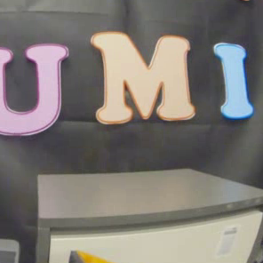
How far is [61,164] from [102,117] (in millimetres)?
178

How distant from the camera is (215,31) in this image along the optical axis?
3.090 feet

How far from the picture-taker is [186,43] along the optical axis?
0.87m

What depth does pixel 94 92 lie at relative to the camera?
76.6 cm

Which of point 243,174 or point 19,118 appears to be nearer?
point 19,118

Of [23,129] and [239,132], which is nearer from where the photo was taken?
[23,129]

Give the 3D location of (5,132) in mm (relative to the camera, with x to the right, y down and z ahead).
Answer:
(-325, 1, 700)

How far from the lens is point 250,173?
0.93 m

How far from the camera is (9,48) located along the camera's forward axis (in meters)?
0.70

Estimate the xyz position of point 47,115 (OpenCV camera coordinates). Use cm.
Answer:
(-21.5, -4.9, 72.8)

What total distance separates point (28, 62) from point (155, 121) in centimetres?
38.9

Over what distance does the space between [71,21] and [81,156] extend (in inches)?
16.85

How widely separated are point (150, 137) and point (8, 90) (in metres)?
0.41

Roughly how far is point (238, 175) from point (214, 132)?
185mm

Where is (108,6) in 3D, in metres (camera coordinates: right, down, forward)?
(-0.034, -0.417, 0.800)

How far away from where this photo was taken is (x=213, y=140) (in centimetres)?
88.6

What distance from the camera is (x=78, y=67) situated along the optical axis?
0.76 meters

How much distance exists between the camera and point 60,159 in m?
0.74

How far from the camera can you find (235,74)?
3.096ft

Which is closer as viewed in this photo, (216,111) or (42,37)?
(42,37)

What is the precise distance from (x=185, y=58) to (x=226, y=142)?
313 mm
